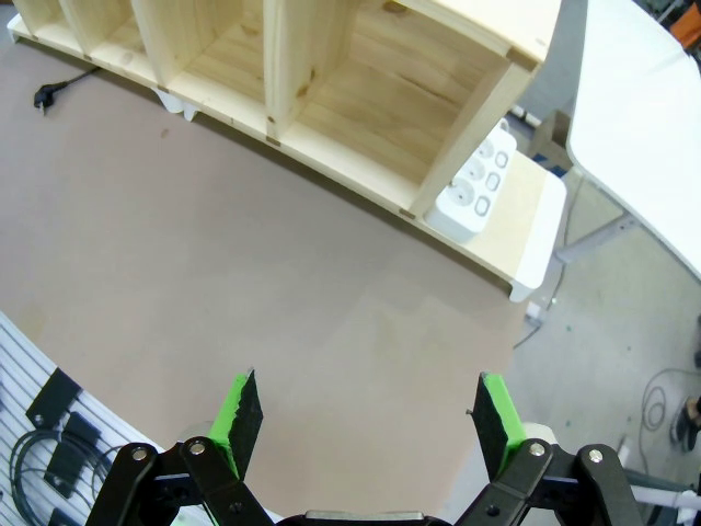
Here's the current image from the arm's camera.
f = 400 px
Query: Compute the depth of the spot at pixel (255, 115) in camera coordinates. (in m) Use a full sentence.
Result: From where the picture was taken, the spot at pixel (255, 115) is about 0.473 m away.
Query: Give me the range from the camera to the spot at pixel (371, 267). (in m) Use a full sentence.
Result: The z-distance from the camera to the spot at pixel (371, 267) is 0.517 m.
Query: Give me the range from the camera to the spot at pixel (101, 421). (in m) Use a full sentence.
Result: The range from the camera to the spot at pixel (101, 421) is 0.525 m.
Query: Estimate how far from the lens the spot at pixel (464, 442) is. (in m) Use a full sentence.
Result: The distance from the camera to the spot at pixel (464, 442) is 0.473 m.
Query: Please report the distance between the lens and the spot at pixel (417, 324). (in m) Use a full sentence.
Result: The picture puts the spot at pixel (417, 324) at a depth of 0.506 m.
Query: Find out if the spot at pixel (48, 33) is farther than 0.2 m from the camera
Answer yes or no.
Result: yes
